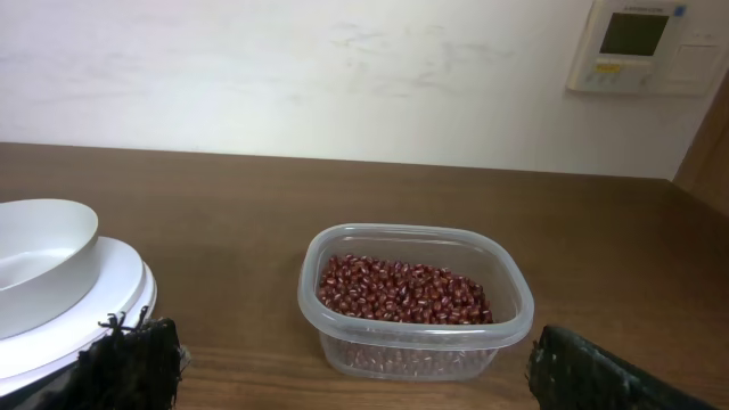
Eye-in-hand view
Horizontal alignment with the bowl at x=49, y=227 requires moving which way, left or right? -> From what I can see, left.
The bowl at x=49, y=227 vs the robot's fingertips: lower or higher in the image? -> In the image, the bowl at x=49, y=227 appears higher than the robot's fingertips.
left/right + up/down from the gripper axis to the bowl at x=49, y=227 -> It's 25.6 centimeters left and 7.0 centimeters down in the gripper's frame.
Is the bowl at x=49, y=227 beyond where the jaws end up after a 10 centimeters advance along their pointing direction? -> Yes.
